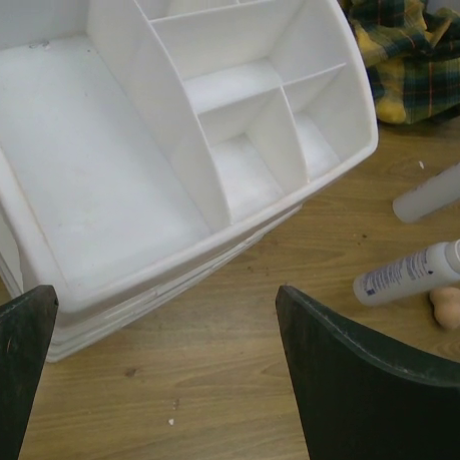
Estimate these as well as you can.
Measured left/right from the fingertips, the white bottle seen at 445,263 sits 27.1 centimetres to the right.
Projected onto the approach axis, the distance from the fingertips to the white bottle seen at 445,263 comes to 15.5 centimetres.
